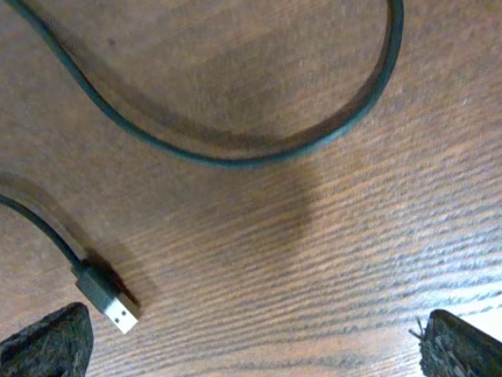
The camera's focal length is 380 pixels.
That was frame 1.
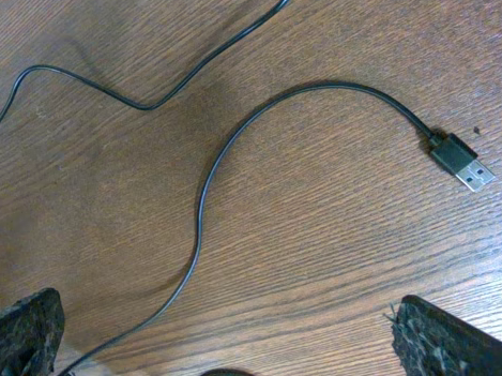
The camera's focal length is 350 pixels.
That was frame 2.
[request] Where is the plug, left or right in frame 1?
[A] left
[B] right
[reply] A
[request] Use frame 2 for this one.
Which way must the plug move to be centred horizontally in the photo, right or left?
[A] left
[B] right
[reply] A
